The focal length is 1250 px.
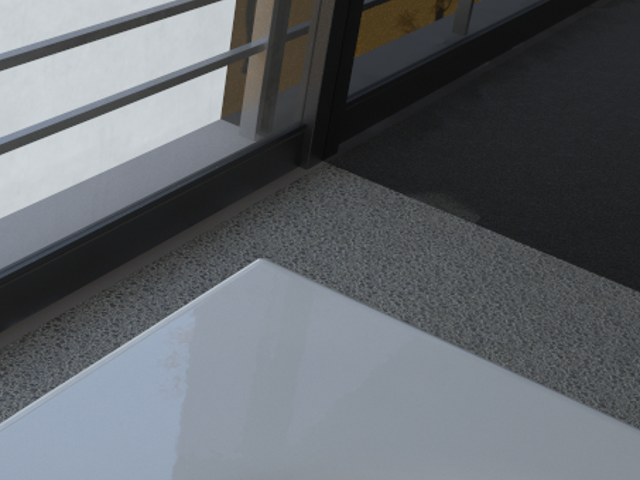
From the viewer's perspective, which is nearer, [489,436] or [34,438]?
[34,438]

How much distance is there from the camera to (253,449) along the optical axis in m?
1.06

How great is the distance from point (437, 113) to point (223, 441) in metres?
1.55

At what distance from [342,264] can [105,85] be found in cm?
151

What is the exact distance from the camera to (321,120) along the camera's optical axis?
2.64m

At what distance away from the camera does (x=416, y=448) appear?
1.09m

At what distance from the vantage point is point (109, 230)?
7.09 ft

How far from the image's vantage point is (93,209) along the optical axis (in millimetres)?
5069

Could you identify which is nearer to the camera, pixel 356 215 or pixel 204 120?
pixel 356 215

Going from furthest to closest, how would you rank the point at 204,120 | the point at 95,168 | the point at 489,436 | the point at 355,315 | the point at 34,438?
the point at 204,120 → the point at 95,168 → the point at 355,315 → the point at 489,436 → the point at 34,438

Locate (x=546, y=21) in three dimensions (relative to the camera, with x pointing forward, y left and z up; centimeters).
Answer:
(232, -43, 41)

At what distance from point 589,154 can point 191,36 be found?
5.79 feet

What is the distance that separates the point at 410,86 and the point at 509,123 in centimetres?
23

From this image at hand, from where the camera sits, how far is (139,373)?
113cm

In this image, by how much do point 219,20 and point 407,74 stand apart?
55.8 inches

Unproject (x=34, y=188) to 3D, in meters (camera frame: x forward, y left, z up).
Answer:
(3.42, 0.76, 0.14)

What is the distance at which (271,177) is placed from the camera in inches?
102

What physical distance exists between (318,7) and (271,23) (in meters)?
0.31

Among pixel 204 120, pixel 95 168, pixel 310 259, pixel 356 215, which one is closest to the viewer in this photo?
pixel 310 259

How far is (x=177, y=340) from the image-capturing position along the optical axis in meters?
1.18

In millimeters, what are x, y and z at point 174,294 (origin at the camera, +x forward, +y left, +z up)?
(2179, 246, -91)

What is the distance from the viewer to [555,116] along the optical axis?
2.38 metres
